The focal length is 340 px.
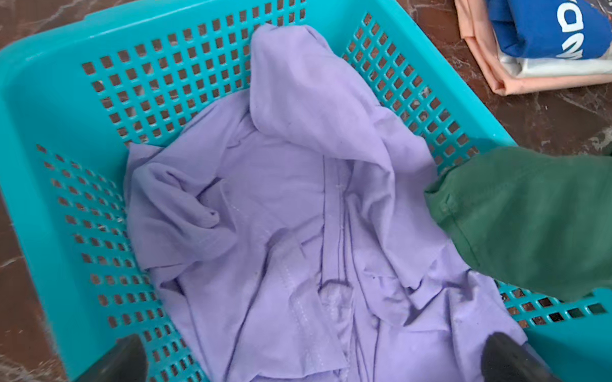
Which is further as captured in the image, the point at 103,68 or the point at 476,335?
the point at 476,335

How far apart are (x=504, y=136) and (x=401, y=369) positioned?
0.17m

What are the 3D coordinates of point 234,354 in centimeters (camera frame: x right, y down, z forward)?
(-4.6, 9.9, 23.3)

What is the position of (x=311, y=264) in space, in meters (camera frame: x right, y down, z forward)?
(0.005, 0.052, 0.272)

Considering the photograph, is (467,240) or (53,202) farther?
(467,240)

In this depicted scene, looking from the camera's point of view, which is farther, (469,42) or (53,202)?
(469,42)

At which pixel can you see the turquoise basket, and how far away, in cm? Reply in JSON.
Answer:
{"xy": [158, 12], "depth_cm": 20.7}

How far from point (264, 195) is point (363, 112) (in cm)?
11.0

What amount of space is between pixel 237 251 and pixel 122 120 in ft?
0.40

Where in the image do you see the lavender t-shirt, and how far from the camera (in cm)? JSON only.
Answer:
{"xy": [294, 200], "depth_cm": 29.6}

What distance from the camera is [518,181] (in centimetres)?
19.1

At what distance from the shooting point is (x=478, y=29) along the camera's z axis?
15.17 inches

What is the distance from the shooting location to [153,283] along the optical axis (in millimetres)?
221

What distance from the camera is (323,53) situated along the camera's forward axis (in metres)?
0.24

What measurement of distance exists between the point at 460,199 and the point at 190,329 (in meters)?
0.19

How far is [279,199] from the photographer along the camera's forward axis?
0.964ft

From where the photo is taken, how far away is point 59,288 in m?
0.15

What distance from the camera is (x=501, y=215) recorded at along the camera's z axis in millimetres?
198

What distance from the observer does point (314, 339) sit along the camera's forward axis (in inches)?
9.48
